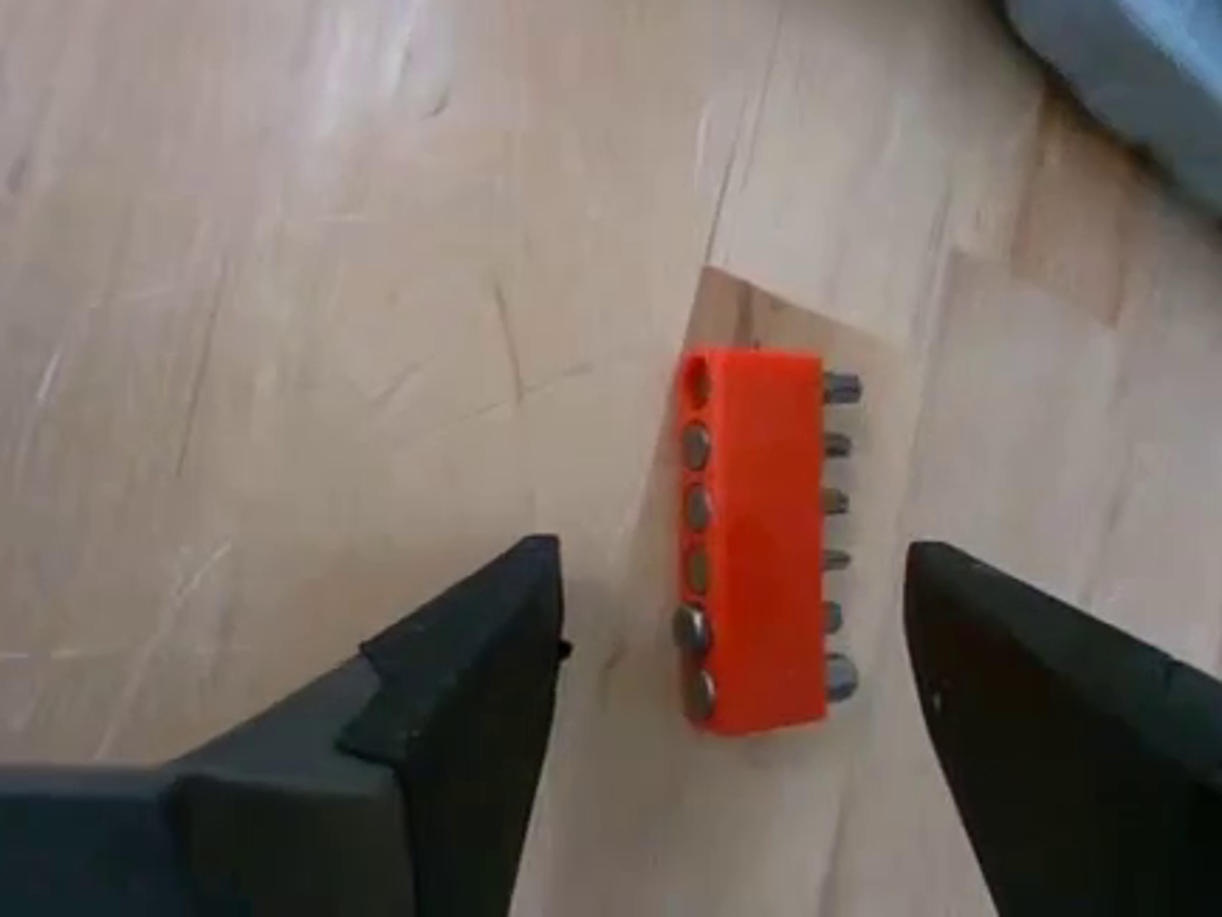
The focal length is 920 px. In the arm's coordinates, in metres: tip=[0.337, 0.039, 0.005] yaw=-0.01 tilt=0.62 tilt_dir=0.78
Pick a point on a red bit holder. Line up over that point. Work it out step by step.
Red bit holder: at (757, 537)
Going straight down, the gripper lands at: (724, 577)
Error right in the image ~ 0.005 m
Error up in the image ~ 0.005 m
Image right, in the arm's axes = (cos(yaw), sin(yaw)) = (cos(-0.01), sin(-0.01)) = (1.000, -0.010)
Image up, in the arm's axes = (-sin(yaw), cos(yaw)) = (0.010, 1.000)
Move = error right * image right + error up * image up = 0.005 * (1.000, -0.010) + 0.005 * (0.010, 1.000) = (0.005, 0.005) m
New position = tip + move = (0.337, 0.039) + (0.005, 0.005) = (0.342, 0.044) m
Distance to move = sqrt(0.005**2 + 0.005**2) = 0.007 m
Lined up to begin with (within 0.02 m)? 0.007 < 0.02, so yes
